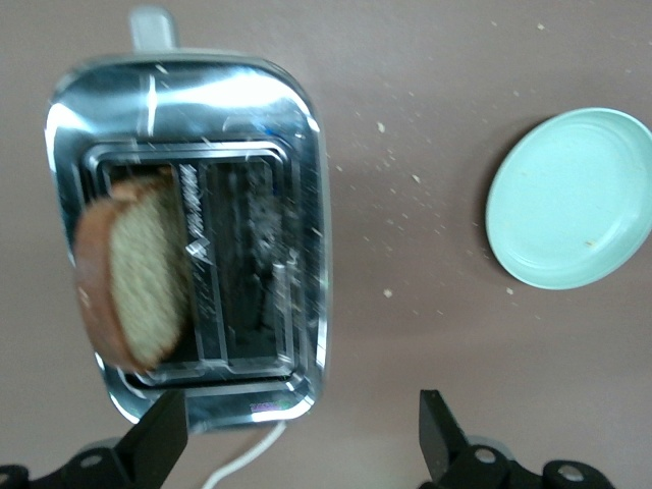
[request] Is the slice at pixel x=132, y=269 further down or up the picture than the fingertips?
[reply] Up
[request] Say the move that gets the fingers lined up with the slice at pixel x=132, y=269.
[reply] Left by 9.2cm, up by 4.8cm
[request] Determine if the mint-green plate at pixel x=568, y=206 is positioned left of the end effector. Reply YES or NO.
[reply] NO
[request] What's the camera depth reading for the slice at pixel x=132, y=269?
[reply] 20.4cm
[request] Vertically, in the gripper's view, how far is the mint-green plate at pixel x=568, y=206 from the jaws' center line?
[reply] Up by 8.6cm
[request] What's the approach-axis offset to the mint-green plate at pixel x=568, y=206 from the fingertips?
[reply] 28.4cm
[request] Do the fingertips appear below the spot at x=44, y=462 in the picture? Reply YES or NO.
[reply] NO
